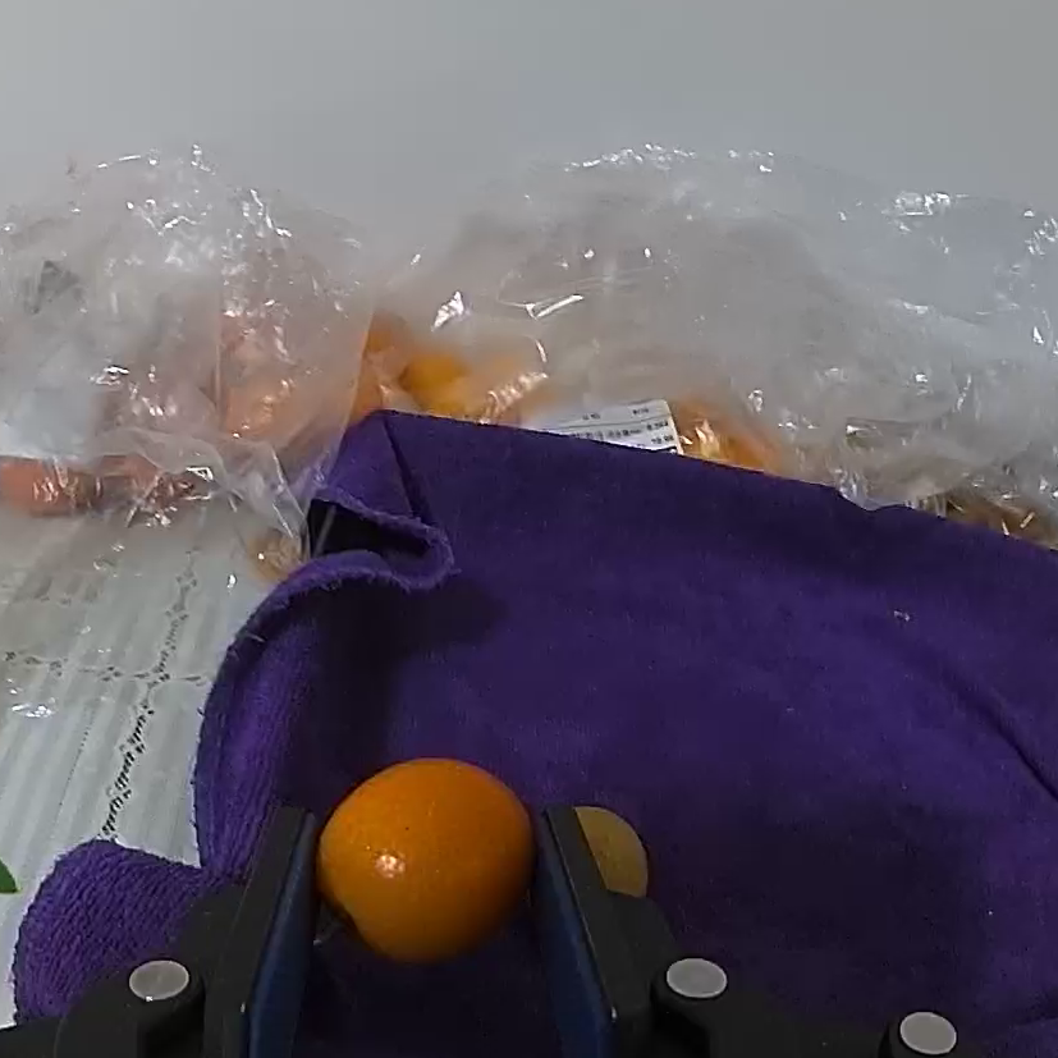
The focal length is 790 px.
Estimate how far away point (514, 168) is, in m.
0.29
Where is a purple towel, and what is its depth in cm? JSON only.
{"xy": [859, 733], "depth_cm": 20.8}
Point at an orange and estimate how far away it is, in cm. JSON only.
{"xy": [425, 853], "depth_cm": 10.5}
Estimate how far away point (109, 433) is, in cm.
23.0
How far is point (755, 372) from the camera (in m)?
0.28
